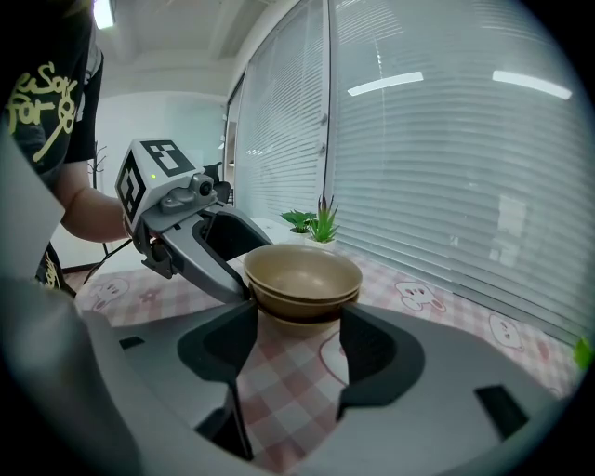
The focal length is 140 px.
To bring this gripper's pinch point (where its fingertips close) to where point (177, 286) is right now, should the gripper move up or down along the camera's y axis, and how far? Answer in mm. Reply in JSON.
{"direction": "down", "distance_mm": 29}

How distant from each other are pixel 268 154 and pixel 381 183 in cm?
60.9

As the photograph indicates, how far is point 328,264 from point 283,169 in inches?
22.25

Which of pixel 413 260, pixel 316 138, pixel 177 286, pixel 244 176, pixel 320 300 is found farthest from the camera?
pixel 244 176

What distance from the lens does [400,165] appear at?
0.821 ft

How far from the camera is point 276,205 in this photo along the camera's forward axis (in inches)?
26.33

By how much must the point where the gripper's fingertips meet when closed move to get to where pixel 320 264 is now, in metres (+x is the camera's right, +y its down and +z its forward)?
(0.029, -0.024, 0.034)

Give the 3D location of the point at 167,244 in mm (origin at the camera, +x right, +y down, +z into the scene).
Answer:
(-116, 7, 98)

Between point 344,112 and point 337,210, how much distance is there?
0.978 feet

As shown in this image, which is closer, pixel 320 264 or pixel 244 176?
pixel 320 264

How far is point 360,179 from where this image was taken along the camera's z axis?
33.5 centimetres

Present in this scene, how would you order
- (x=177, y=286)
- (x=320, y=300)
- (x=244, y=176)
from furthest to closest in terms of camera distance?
(x=244, y=176)
(x=177, y=286)
(x=320, y=300)

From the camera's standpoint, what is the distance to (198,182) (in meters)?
0.135

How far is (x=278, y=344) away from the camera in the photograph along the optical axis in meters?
0.120

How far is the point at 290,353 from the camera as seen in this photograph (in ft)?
0.363

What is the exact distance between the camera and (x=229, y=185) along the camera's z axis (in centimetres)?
81.5

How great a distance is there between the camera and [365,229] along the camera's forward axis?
345 mm

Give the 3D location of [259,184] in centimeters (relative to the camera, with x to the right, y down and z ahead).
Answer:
(-22.9, -30.5, 79.0)

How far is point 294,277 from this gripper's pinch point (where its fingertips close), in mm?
36

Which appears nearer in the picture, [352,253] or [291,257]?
[291,257]

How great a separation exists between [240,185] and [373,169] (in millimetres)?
1061

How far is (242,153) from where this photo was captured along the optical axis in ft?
3.276

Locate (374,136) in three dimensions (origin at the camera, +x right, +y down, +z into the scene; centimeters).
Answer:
(18.7, -24.6, 27.8)

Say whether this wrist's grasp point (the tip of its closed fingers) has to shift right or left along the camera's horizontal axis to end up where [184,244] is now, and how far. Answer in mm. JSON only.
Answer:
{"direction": "left", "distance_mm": 94}

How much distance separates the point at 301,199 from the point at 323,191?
0.126m

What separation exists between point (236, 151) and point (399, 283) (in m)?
1.439

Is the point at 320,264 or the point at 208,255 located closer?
the point at 208,255
